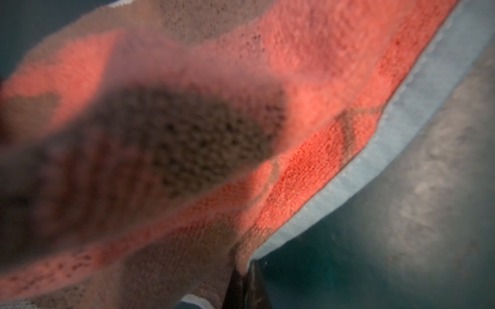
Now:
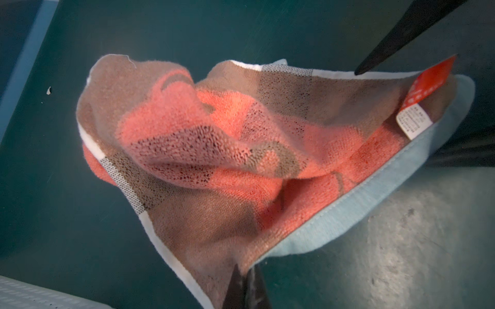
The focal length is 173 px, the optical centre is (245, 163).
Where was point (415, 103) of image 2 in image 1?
out of view
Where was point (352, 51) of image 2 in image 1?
out of view
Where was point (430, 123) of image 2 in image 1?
out of view
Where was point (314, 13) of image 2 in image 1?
out of view
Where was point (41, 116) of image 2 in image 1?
out of view
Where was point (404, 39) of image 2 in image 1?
moved
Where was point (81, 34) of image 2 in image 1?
out of view
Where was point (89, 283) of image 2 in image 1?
out of view
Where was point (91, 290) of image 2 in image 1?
out of view
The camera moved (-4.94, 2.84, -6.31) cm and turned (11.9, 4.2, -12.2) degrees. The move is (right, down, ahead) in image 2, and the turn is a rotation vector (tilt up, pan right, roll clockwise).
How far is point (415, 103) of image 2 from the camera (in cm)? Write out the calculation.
In image 1: out of view, so can't triangulate
Estimated depth ≈ 10.9 cm
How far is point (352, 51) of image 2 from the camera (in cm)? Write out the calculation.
In image 1: out of view, so can't triangulate
Estimated depth ≈ 15.0 cm
